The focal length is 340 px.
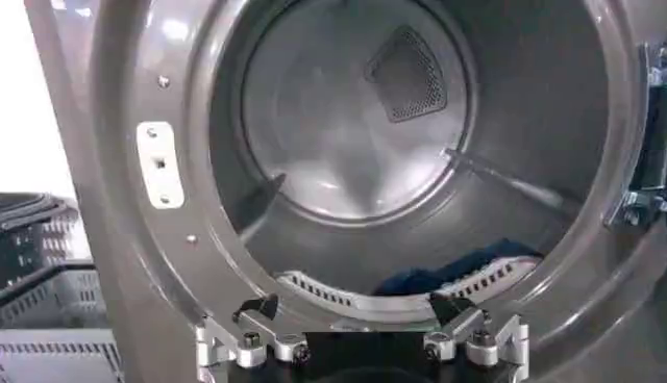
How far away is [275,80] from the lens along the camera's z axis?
0.864 ft

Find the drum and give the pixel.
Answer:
(344,146)

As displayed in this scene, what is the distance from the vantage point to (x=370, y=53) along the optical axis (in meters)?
0.265
